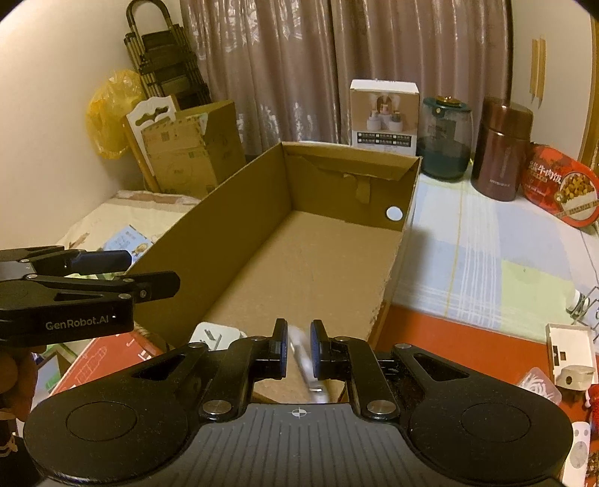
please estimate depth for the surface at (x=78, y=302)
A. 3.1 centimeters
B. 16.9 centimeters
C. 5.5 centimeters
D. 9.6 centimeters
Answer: D
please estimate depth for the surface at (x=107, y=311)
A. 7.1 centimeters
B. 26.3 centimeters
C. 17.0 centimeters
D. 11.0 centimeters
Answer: D
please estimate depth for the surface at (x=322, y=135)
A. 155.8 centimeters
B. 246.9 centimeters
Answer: A
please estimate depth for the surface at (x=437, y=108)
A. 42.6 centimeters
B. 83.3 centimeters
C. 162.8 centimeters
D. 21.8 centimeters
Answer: A
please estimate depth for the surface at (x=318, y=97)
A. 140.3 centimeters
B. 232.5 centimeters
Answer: A
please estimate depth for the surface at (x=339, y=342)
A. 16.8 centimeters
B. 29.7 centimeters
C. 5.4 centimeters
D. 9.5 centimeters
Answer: D
